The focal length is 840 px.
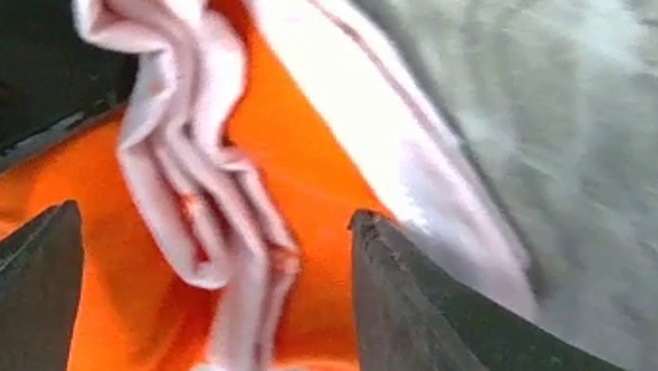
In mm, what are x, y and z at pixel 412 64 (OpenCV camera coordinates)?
(14, -20, 141)

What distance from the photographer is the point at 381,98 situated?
145 mm

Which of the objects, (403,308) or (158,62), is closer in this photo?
(403,308)

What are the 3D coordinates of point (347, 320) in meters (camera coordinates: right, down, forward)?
(0.003, 0.027, 0.171)

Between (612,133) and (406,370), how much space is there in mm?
50

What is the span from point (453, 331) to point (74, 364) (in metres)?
0.106

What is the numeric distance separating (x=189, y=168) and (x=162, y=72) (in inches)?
0.78

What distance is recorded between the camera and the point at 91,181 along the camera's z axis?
0.165 metres

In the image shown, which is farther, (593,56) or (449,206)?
(449,206)

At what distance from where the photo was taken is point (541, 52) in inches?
4.90

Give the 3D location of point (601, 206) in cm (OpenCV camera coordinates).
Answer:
(4.0, 0.3, 13.0)

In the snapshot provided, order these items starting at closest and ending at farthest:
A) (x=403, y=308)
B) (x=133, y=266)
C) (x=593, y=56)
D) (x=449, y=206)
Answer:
(x=403, y=308)
(x=593, y=56)
(x=449, y=206)
(x=133, y=266)

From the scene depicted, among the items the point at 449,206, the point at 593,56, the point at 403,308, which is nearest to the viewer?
the point at 403,308

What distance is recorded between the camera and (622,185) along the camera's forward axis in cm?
12.6

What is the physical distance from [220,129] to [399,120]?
0.038 m

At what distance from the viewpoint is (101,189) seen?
0.546 ft

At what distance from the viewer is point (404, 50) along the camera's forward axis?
0.141 m

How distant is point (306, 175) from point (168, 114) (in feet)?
0.097

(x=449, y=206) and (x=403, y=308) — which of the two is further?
(x=449, y=206)

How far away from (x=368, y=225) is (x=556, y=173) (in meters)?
0.030

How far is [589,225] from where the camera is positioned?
13.2 cm

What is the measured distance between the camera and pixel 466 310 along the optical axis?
0.098 metres

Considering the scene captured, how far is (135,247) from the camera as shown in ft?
0.558
